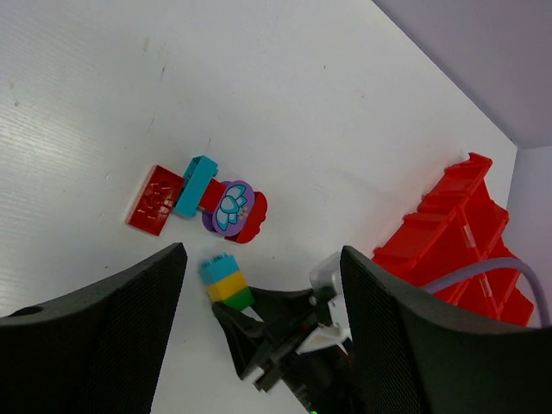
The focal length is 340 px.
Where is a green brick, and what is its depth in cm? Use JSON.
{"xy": [242, 299], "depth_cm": 35.4}
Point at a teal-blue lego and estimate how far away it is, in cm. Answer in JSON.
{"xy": [202, 168], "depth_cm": 34.4}
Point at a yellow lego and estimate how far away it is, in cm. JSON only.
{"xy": [235, 284], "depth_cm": 35.7}
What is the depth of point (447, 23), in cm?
52.6
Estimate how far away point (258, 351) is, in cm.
29.2
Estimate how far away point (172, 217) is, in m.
0.362
